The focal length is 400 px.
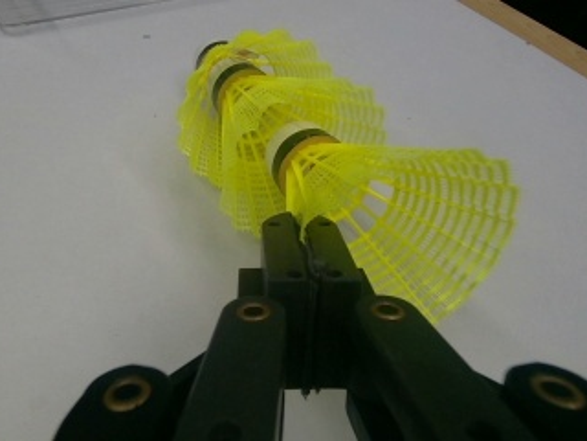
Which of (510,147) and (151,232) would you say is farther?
(510,147)

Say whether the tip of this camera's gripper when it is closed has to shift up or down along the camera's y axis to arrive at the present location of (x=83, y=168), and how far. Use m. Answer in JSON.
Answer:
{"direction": "up", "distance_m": 0.029}

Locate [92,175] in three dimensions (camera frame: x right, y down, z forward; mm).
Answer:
(-84, -19, 161)

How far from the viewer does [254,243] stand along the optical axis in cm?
15.5

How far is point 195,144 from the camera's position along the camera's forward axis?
0.563ft

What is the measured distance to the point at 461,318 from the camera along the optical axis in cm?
15.4

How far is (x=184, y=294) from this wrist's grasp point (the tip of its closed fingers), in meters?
0.050

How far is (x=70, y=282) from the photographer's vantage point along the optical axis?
13.2cm

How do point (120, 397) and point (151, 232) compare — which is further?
point (151, 232)

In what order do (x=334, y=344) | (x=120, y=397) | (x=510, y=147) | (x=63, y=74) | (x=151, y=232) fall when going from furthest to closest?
(x=510, y=147), (x=63, y=74), (x=151, y=232), (x=334, y=344), (x=120, y=397)

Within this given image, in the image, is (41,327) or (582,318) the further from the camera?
(582,318)

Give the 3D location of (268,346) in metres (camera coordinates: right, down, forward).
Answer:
(-0.004, 0.020, 0.063)

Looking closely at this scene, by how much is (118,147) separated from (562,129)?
24.5 centimetres

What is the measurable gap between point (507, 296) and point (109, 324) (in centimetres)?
15.0

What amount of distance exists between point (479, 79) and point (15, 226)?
26.8 cm

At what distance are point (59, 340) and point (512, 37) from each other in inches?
13.50

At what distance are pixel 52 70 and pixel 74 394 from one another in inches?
6.39

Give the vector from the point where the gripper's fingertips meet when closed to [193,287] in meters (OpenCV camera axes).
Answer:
(-0.036, 0.017, 0.028)

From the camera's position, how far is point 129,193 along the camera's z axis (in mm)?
159

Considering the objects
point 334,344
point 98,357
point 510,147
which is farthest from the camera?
point 510,147

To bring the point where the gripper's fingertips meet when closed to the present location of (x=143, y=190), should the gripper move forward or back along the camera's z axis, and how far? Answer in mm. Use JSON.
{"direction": "forward", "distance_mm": 48}

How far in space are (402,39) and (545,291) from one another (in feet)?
0.610

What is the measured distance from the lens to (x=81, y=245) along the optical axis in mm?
141

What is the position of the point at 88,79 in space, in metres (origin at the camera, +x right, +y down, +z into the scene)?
(-0.104, -0.072, 0.194)

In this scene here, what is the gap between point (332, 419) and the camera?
0.124 meters

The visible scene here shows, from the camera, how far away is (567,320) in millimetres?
164

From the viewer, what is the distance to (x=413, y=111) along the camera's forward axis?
0.228 metres
